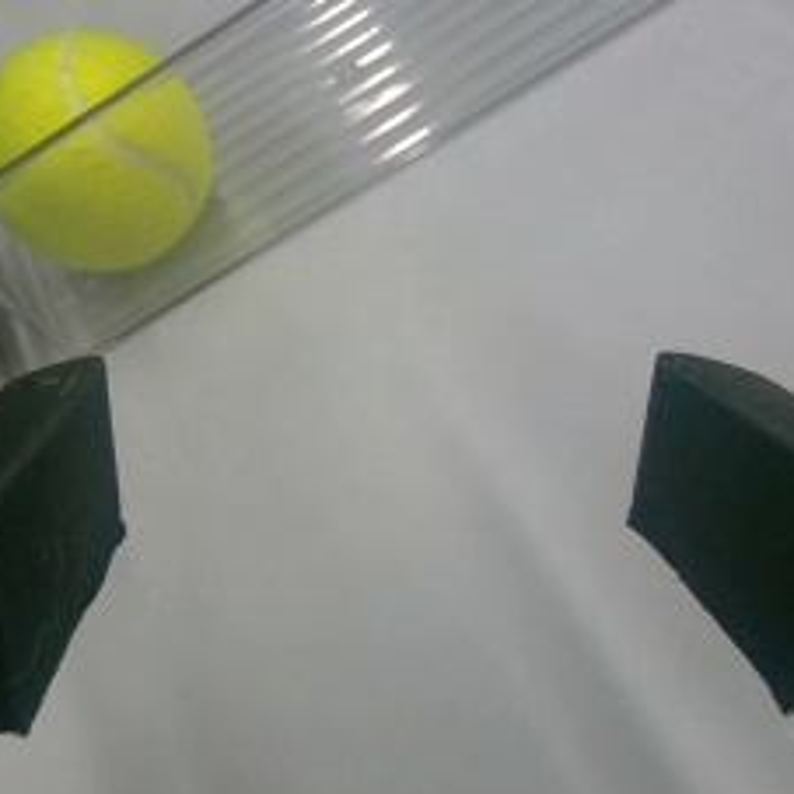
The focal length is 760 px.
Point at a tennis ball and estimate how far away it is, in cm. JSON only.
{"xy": [99, 201], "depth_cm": 20.3}
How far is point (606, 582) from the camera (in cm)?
17.1
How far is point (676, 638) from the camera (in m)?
0.162
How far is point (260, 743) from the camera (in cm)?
18.0
